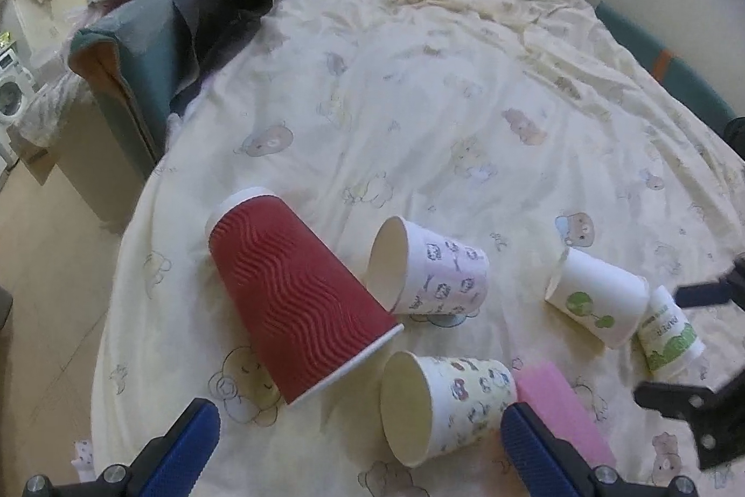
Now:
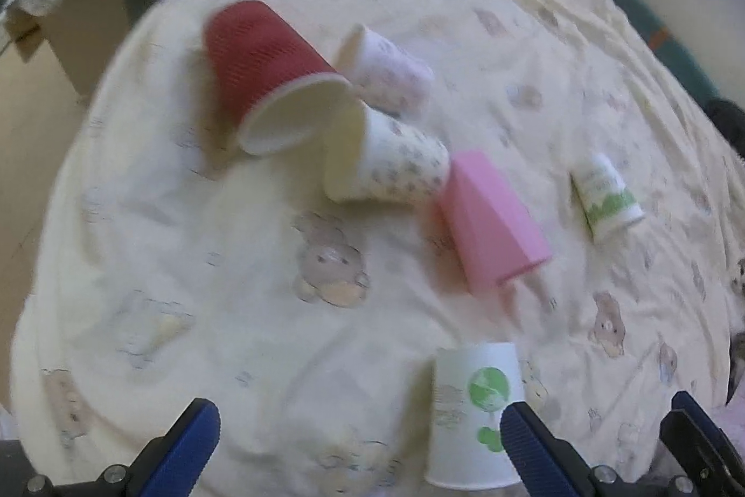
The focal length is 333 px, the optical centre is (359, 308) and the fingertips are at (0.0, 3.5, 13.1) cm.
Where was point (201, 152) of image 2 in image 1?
[245, 401]
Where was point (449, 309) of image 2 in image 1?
out of view
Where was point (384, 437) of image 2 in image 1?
out of view
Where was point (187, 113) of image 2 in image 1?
[217, 357]
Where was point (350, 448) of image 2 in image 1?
out of view
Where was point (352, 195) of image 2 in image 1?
[419, 461]
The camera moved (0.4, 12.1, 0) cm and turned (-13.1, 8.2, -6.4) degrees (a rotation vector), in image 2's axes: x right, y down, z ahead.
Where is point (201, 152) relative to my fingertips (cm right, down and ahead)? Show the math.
Same point in image 1: (245, 401)
Lens distortion: too large to triangulate
Depth ≈ 20.8 cm
Right of the camera ≈ -11.8 cm
Down from the camera ≈ -11.6 cm
From the fingertips = (right, down, depth) - fingertips = (-11.8, -11.6, 20.8) - (0.0, 3.5, 13.1) = (-11.8, -15.1, 7.7) cm
If I closed now, would that point be between the fingertips? no
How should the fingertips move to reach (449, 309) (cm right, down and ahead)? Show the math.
Same point in image 1: out of view, so can't triangulate
Depth ≈ 23.4 cm
Right of the camera ≈ 6.5 cm
Down from the camera ≈ 0.1 cm
From the fingertips = (right, down, depth) - fingertips = (6.5, 0.1, 23.4) - (0.0, 3.5, 13.1) = (6.5, -3.4, 10.3) cm
If I closed now, would that point be between the fingertips? no
